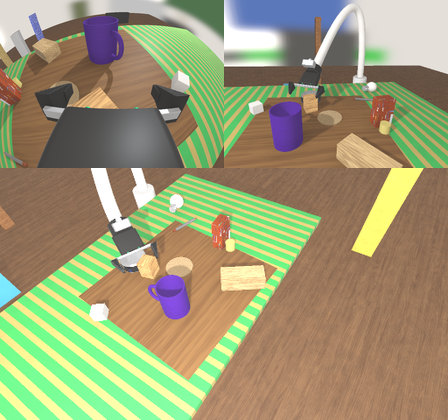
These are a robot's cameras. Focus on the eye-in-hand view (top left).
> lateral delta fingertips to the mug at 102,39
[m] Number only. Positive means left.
0.019
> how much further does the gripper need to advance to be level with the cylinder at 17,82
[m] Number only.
0.055
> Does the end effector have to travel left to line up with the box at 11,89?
yes
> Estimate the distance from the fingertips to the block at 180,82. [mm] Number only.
156
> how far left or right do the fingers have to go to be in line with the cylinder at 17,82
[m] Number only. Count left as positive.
0.280
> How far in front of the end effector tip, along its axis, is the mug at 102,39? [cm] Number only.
9.9
